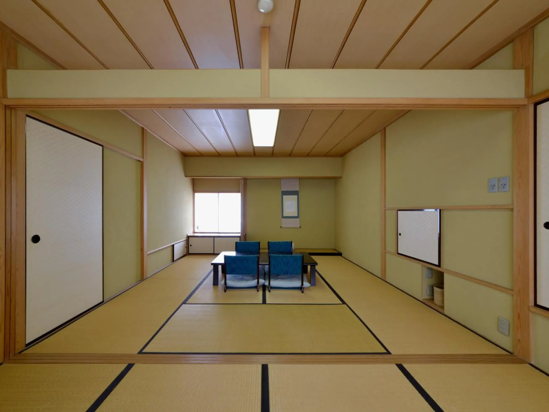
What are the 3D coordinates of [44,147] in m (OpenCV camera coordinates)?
(-2.23, -0.57, 2.30)

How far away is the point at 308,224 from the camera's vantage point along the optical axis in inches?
288

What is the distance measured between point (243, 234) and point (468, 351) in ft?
18.3

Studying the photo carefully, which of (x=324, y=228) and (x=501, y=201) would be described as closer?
(x=501, y=201)

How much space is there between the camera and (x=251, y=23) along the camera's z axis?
6.07 feet

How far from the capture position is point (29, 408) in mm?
1511

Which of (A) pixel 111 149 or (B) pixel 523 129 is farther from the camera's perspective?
(A) pixel 111 149

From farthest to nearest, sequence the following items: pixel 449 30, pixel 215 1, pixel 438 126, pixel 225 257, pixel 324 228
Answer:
1. pixel 324 228
2. pixel 225 257
3. pixel 438 126
4. pixel 449 30
5. pixel 215 1

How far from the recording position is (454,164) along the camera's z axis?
272 centimetres

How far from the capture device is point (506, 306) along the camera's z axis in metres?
2.17

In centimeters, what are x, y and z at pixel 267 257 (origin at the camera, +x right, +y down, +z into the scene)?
(-14, 95, 445)

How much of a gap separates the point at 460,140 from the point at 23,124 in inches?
166

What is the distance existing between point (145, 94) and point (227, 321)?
93.2 inches

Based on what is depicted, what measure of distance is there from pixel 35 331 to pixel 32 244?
0.83m

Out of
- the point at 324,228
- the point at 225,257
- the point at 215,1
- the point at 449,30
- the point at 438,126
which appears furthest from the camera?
the point at 324,228

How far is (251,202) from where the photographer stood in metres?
7.32

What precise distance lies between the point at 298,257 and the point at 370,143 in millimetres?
2814

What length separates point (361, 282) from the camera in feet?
13.7

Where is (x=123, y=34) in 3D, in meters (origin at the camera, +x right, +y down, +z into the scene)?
(-1.23, -1.40, 1.95)

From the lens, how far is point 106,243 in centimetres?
327

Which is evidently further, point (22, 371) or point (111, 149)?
point (111, 149)

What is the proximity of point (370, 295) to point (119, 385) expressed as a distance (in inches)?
123

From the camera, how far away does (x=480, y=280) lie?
241 cm
